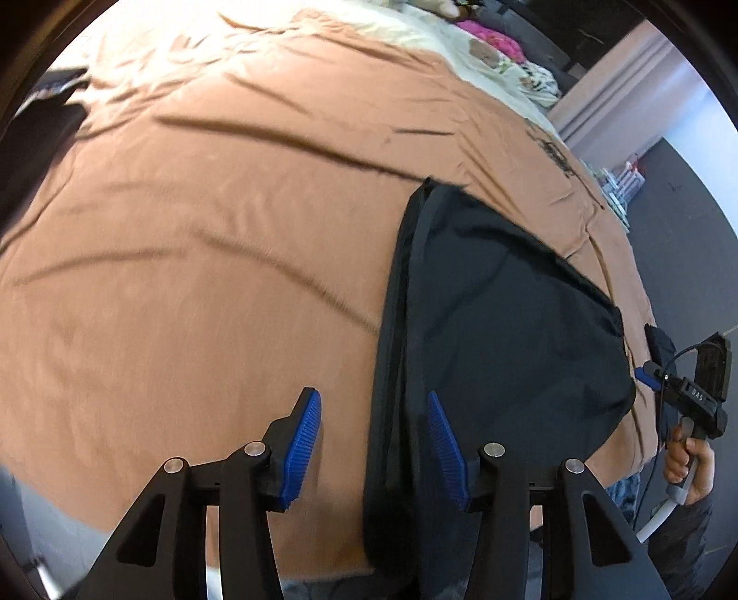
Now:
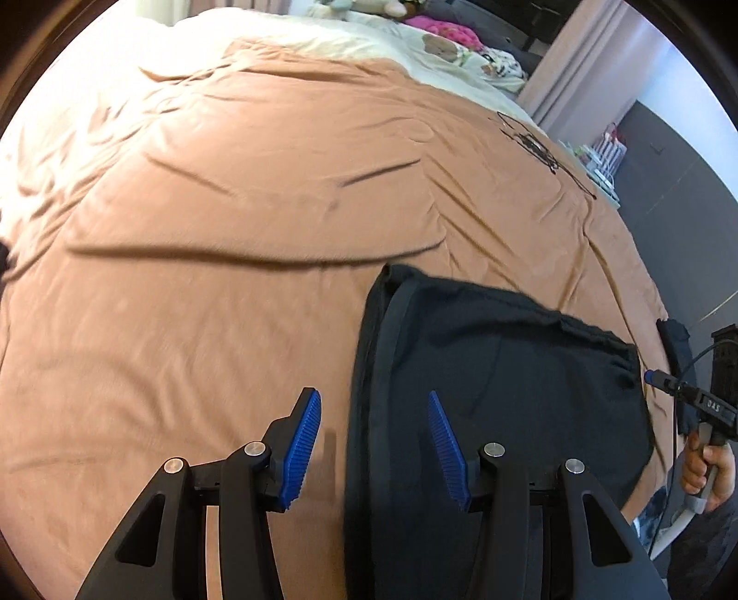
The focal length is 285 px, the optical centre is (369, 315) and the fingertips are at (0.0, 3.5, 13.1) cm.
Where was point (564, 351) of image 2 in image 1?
[558, 282]
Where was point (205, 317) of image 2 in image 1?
[286, 177]
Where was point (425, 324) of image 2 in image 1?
[453, 217]
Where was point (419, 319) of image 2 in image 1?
[450, 212]
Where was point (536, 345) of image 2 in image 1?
[534, 267]
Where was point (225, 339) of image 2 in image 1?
[302, 193]
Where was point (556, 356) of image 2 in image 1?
[552, 285]
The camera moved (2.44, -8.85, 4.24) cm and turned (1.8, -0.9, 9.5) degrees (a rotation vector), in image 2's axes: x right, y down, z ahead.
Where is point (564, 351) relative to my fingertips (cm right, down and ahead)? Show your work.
Same point in image 1: (558, 282)
Lens distortion: too large to triangulate
Depth ≈ 19.3 cm
Right of the camera ≈ 16.1 cm
Down from the camera ≈ 3.0 cm
Offset = (right, down, depth) − fingertips = (16.1, 3.0, 19.3) − (0.0, 3.5, 13.1) = (16.1, -0.5, 6.2) cm
Would the fingertips close on that exact spot? no
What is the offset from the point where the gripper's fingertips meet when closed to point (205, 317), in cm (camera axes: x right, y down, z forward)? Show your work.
Same point in image 1: (286, 177)
Lens distortion: too large to triangulate
Depth ≈ 15.2 cm
Right of the camera ≈ -9.9 cm
Down from the camera ≈ 0.1 cm
Offset = (right, down, depth) − fingertips = (-9.9, 0.1, 15.2) − (0.0, 3.5, 13.1) = (-9.9, -3.4, 2.1) cm
Would the fingertips close on that exact spot? no
